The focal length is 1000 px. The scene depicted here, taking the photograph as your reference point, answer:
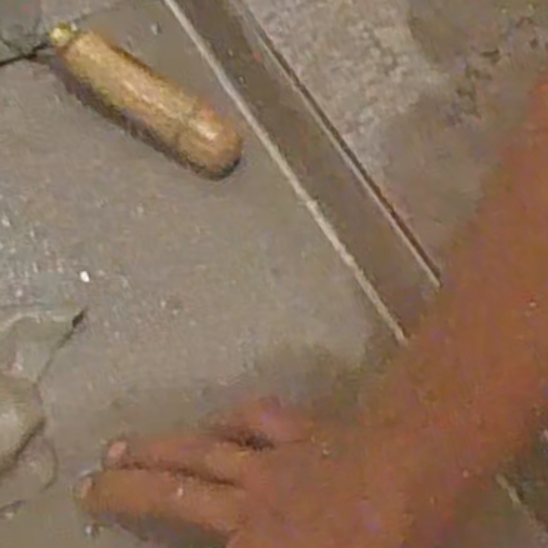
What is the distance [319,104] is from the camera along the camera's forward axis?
0.520 meters

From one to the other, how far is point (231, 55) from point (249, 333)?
0.163m

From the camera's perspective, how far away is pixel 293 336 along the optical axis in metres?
0.563

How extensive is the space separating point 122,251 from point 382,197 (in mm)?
163

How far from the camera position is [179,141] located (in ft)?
1.918

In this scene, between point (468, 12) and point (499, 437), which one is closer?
point (499, 437)

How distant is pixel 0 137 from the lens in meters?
0.596

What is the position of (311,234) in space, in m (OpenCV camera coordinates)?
(0.022, -0.023, 0.590)

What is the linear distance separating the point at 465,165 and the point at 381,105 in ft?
0.180

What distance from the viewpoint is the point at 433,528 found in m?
0.484

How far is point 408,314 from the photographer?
565mm

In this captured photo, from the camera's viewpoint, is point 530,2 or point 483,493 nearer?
point 483,493

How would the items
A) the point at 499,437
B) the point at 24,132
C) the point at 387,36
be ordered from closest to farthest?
the point at 499,437 < the point at 387,36 < the point at 24,132

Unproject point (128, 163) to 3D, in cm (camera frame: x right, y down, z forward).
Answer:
(-8.8, -6.6, 59.9)

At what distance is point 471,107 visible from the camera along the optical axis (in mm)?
527

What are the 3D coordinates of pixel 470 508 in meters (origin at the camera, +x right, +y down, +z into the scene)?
(0.095, 0.113, 0.486)

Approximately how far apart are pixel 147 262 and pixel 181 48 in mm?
154

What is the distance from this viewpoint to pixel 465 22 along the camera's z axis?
0.551 metres

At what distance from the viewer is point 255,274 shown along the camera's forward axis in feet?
1.896

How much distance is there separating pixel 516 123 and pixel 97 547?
30.4 cm

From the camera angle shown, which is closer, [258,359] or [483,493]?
[483,493]

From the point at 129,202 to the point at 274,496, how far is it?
204 mm

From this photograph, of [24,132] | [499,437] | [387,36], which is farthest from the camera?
[24,132]
